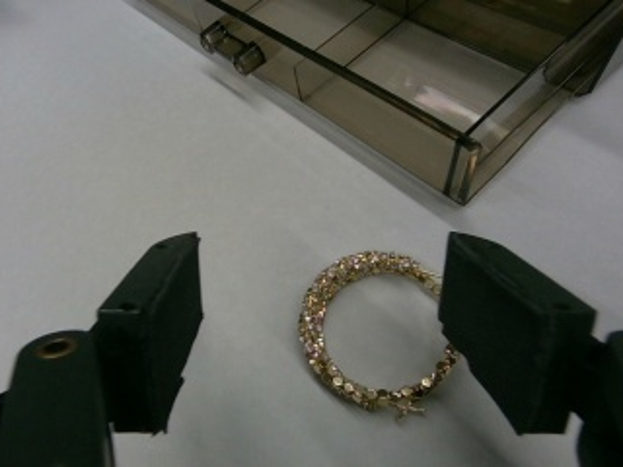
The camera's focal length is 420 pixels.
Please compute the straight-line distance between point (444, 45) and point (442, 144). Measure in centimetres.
Roughly 8 centimetres
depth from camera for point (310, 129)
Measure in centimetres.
Roughly 17 centimetres
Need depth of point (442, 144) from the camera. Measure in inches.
Roughly 5 inches
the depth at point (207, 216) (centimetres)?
Roughly 15 centimetres
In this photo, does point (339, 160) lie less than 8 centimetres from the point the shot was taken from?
No
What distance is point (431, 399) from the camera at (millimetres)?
Roughly 114 millimetres
